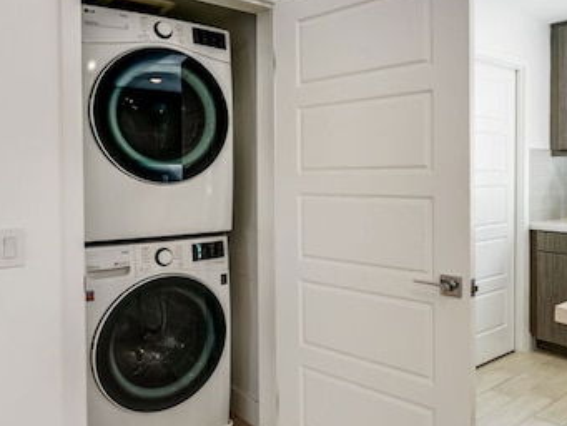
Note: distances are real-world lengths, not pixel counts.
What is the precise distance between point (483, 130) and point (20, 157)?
2906mm

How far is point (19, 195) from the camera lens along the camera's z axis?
5.50 feet

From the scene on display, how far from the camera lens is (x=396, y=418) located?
189 centimetres

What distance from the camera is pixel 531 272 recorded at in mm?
3903

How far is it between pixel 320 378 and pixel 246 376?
79 centimetres

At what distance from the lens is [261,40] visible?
2425 millimetres

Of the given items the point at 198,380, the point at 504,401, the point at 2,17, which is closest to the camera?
the point at 2,17

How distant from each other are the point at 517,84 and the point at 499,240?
1.13 meters

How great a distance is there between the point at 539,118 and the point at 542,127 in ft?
0.24

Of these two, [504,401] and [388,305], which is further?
[504,401]

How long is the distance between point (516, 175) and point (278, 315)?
237 cm

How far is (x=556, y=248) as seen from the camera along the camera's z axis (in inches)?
147

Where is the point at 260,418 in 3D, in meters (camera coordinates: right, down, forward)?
(-0.11, 1.00, 2.56)

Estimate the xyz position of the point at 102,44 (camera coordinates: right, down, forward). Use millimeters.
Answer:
(-719, -668, 2120)

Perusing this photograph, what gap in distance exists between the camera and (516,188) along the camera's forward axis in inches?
151

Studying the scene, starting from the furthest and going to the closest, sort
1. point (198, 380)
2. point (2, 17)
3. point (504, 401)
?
point (504, 401)
point (198, 380)
point (2, 17)

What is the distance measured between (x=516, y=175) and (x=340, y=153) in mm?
2286

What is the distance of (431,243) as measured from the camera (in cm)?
179

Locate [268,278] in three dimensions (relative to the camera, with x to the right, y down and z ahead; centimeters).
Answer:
(-7, 31, 245)

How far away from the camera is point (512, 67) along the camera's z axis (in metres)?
3.74

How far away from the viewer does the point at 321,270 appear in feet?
7.01

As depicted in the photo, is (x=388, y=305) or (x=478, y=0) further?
(x=478, y=0)
